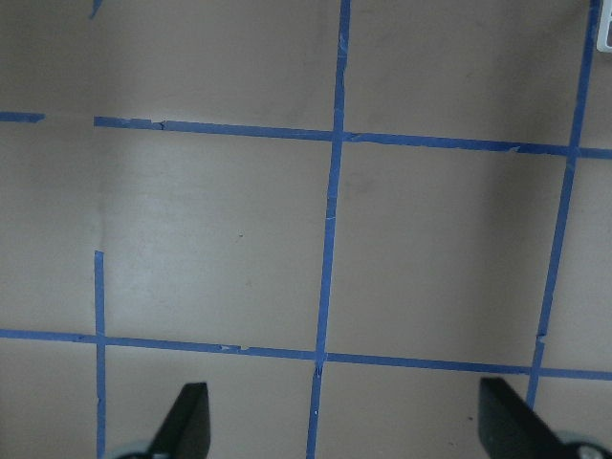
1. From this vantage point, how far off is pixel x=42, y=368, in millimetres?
507
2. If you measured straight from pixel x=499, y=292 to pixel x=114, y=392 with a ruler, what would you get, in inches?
17.5
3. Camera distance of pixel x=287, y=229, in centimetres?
47.0
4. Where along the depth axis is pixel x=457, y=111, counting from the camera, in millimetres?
443
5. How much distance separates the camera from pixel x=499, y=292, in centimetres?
47.5
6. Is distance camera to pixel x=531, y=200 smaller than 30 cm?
no
